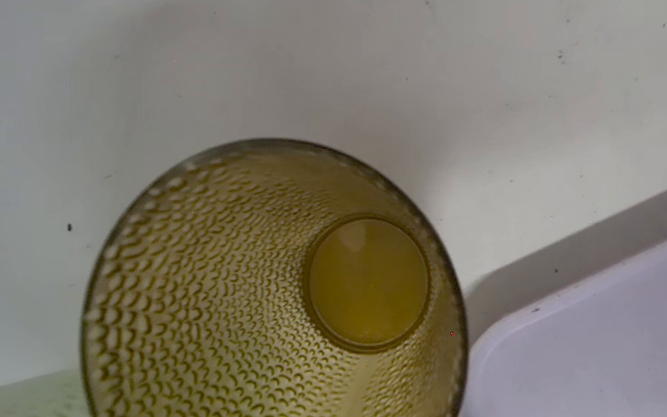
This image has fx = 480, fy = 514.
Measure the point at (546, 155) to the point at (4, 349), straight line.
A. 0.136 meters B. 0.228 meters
B
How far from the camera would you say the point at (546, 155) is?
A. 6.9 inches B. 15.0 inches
A
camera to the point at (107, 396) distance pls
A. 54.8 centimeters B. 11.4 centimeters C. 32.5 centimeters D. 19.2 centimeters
B
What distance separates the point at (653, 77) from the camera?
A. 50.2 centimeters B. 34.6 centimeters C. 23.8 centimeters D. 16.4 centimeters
D
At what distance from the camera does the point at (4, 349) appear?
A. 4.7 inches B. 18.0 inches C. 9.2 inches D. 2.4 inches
C
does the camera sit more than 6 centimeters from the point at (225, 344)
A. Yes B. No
A
